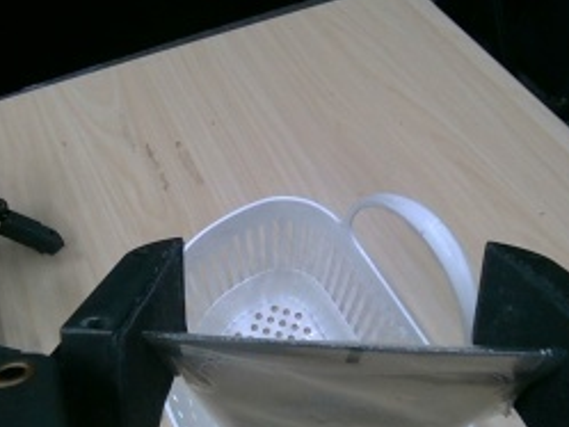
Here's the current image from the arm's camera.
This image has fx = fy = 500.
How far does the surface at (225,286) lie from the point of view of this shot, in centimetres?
30.0
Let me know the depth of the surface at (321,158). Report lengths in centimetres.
41.2
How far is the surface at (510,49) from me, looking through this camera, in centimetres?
138.7
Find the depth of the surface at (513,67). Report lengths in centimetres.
141.7
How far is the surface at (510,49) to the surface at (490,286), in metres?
1.488
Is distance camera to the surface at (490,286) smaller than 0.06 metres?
no
